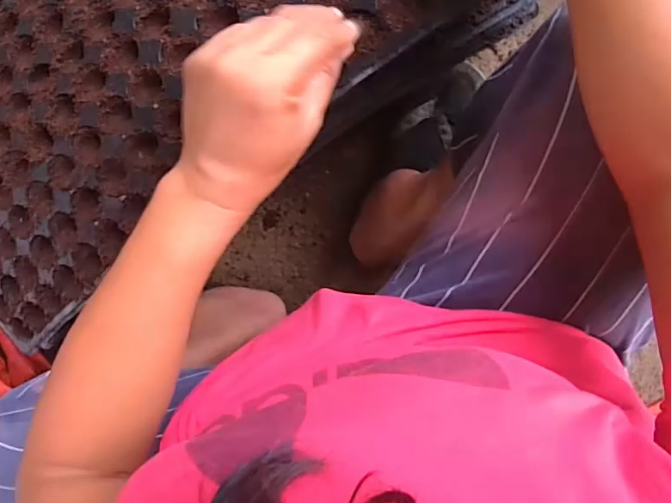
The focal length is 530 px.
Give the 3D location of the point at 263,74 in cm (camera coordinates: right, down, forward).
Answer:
(-3.5, -8.7, 24.8)

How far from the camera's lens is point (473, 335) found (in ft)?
1.08

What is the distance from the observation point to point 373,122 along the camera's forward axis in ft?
2.09

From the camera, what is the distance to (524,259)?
0.33 meters

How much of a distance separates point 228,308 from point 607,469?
21.80 inches

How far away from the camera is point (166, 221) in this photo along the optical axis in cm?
28.7

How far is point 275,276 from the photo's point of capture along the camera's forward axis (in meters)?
0.72

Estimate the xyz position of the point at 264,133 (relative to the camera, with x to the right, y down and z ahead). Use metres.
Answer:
(-0.036, -0.060, 0.264)

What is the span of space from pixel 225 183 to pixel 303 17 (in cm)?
9.9

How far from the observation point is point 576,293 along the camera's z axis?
1.047ft

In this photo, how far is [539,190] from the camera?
0.31 m

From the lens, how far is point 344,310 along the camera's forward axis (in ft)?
1.27

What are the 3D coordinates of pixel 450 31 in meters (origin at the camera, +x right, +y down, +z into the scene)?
(0.092, -0.177, 0.393)

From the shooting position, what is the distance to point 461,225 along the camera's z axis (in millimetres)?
360
